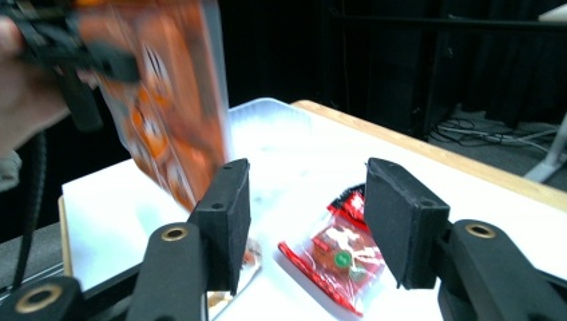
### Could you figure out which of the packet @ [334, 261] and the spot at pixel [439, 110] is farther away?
spot at pixel [439, 110]

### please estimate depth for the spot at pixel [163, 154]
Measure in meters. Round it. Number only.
0.21

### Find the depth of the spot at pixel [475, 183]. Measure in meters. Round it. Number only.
0.41

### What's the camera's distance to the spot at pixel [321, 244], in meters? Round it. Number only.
0.32

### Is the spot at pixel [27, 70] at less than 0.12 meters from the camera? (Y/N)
N

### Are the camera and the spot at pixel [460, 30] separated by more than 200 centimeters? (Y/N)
N

